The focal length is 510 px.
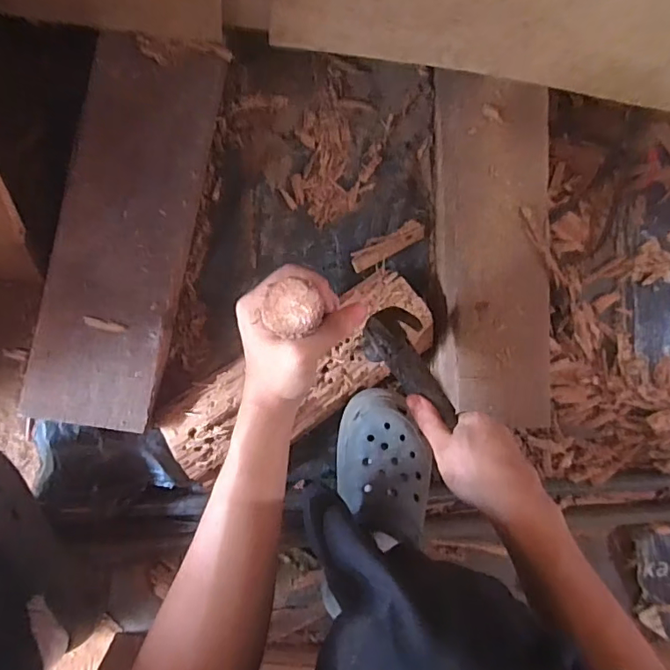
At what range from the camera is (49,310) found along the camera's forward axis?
480 mm

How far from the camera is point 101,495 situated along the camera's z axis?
52.9 cm

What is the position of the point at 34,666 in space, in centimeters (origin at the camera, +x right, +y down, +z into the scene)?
(-24.3, 26.9, 41.6)

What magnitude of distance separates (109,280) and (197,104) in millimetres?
196

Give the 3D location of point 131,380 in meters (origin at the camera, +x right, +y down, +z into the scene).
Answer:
(-0.196, 0.044, 0.496)

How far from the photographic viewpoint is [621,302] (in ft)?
2.252

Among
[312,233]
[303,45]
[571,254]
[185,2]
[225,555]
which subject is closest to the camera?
[225,555]

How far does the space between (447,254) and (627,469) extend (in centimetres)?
35.9

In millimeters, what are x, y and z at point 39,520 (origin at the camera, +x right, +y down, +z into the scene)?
(-287, 181, 500)

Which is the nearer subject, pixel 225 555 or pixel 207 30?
pixel 225 555

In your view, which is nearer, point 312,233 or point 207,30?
point 207,30

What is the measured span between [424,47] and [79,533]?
1.984 ft

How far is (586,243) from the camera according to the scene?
0.676 metres

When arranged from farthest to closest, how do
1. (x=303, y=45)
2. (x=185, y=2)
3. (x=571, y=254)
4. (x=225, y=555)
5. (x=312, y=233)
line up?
(x=571, y=254) → (x=312, y=233) → (x=303, y=45) → (x=185, y=2) → (x=225, y=555)

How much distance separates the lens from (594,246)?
68.0 centimetres

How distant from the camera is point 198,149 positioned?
1.708 feet

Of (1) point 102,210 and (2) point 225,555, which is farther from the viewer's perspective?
(1) point 102,210

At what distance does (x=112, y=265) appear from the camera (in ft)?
1.624

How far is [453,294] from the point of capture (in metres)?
0.582

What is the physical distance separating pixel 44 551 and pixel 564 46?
718 mm

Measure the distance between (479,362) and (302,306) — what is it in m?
0.309

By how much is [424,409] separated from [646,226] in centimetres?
47.5

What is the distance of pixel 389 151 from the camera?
0.617 meters
